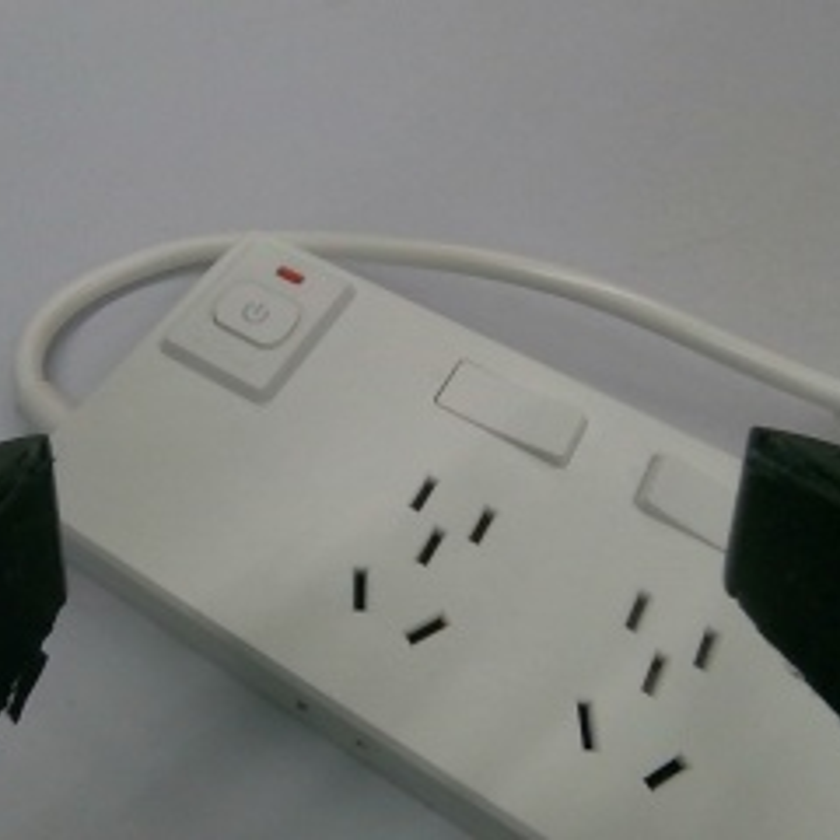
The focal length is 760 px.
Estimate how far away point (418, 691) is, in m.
0.129
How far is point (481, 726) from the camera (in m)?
0.126
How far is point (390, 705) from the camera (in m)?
0.128
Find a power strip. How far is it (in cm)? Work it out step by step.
Position in the image: (421, 533)
Opposite edges: (409, 784), (603, 396)
Size in pixels = sqrt((603 - 409)^2 + (784 - 396)^2) = 434 px
Real size: about 8.7 cm
Depth = focal length * real size / size in pixels = 760 * 8.7 / 434 = 15.2 cm
